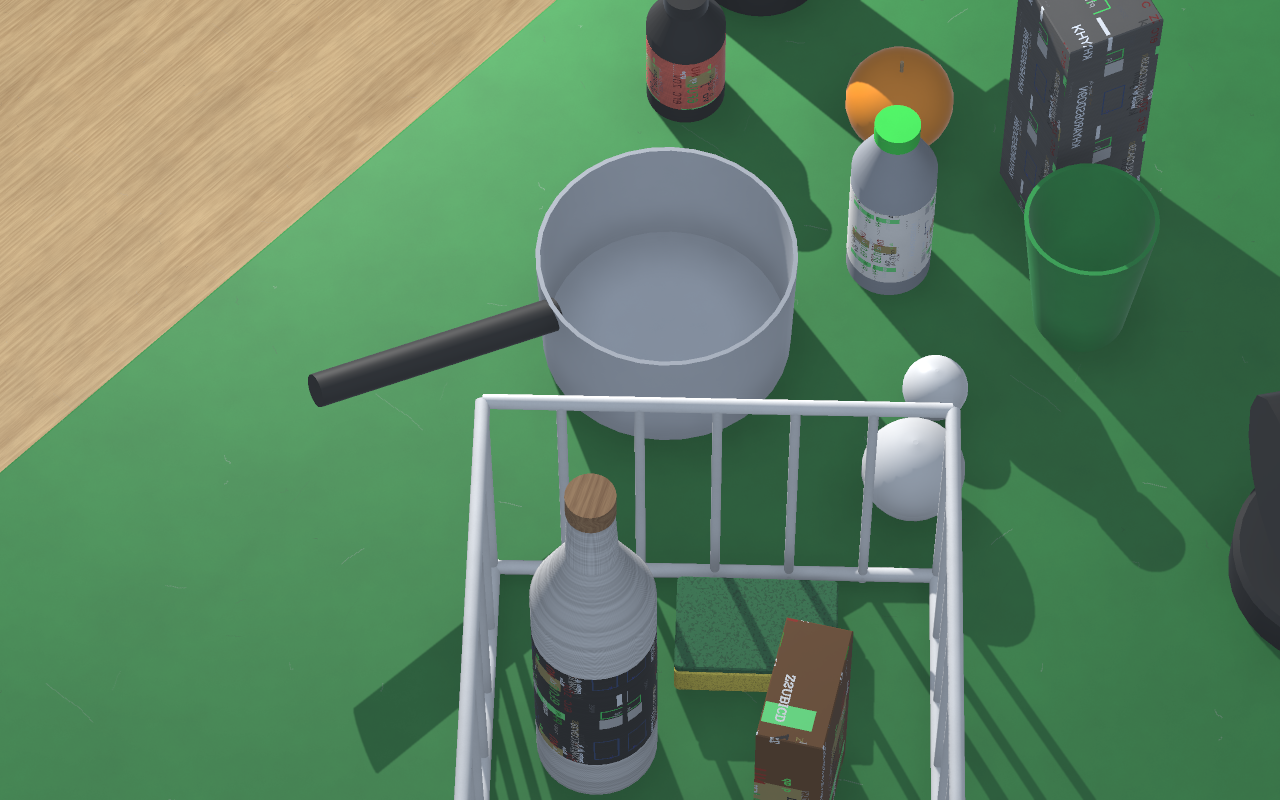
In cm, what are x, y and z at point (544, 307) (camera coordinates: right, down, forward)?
(-6.1, -5.9, 297.4)

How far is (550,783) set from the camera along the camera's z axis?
290.0 cm

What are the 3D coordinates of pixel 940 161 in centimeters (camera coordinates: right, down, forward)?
(20.4, -16.2, 314.9)

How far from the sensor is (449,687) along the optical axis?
9.633 feet

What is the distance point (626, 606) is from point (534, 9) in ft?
5.227

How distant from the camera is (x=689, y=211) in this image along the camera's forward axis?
10.147ft

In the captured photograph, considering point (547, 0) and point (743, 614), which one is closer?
point (743, 614)

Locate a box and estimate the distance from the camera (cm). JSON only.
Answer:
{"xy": [1078, 88], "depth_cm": 295.8}

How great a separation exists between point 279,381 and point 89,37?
1.244m

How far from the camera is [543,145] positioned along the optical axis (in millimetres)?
3158

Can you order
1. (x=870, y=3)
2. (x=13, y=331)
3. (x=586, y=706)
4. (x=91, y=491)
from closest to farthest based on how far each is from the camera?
(x=586, y=706) < (x=91, y=491) < (x=870, y=3) < (x=13, y=331)

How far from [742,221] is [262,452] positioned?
0.353 metres

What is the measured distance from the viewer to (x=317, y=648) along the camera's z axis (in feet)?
9.683

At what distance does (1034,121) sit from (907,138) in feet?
0.362

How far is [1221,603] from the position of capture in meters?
2.965

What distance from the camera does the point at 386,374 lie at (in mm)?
2927

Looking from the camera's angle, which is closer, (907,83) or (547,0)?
(907,83)

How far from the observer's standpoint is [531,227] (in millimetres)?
3122
